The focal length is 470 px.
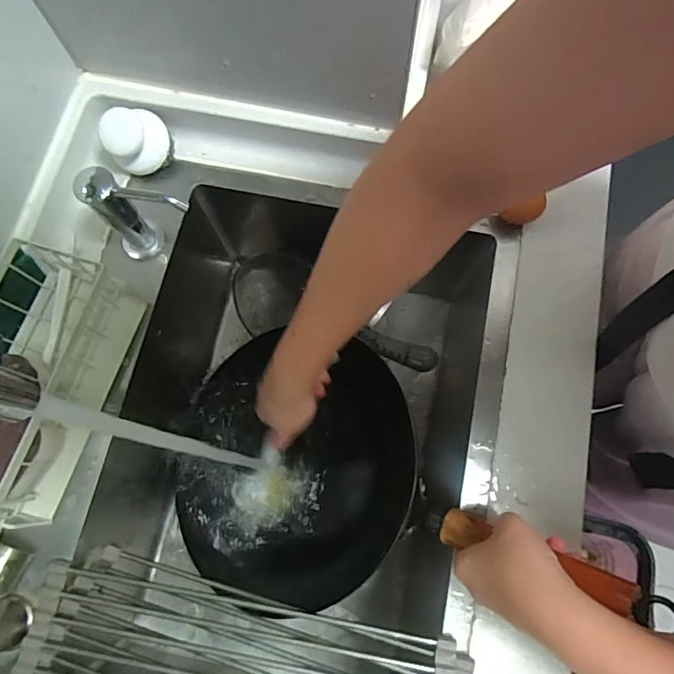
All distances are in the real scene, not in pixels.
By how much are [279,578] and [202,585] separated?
7.5cm

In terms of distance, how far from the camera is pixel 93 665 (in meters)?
0.408

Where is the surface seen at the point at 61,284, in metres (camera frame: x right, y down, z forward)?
(-0.268, -0.051, 0.456)

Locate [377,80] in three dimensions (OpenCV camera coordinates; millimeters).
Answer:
(38, -242, 446)

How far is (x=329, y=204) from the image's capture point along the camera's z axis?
1.735 feet

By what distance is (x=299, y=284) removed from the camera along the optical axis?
715 mm

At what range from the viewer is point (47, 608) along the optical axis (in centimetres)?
41.4

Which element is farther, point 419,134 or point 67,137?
point 67,137

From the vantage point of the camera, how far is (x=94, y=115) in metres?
0.536

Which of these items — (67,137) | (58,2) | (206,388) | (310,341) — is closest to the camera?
(310,341)

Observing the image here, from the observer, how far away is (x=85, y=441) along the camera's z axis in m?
0.457

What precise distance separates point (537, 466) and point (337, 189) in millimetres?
359

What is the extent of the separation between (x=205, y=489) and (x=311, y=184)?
396mm

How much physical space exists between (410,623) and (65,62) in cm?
74.8

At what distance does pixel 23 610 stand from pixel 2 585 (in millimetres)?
64

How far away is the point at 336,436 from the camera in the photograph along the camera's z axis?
721mm

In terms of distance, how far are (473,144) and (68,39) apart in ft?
1.515

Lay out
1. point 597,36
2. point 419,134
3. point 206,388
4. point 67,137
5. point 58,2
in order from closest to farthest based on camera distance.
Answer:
point 597,36, point 419,134, point 58,2, point 67,137, point 206,388

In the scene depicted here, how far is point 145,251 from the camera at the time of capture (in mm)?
513

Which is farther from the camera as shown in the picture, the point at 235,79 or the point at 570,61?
the point at 235,79

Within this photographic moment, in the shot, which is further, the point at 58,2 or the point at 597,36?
the point at 58,2

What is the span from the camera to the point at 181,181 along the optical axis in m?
0.539

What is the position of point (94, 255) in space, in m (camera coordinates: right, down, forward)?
(-0.268, -0.089, 0.517)
